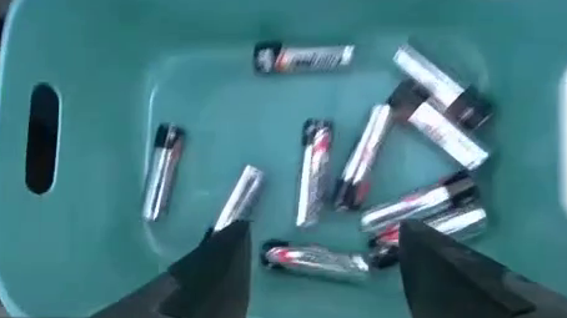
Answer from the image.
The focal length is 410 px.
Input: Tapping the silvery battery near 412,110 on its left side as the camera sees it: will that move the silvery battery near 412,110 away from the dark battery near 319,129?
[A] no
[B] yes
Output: B
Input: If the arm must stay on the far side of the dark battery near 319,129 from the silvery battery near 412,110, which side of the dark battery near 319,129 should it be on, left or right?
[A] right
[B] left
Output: B
